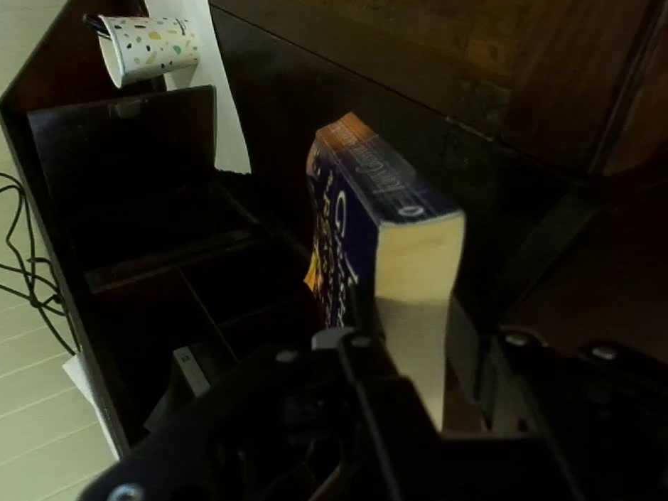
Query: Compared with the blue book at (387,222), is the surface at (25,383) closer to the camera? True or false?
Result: False.
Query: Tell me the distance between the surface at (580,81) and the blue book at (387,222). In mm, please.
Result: Roughly 189 mm.
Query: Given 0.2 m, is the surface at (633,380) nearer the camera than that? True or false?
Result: True.
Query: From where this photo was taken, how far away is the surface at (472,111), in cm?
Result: Roughly 34.1 cm.
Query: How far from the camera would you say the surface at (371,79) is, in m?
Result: Roughly 0.419 m.
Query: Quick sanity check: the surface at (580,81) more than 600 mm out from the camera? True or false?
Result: False.
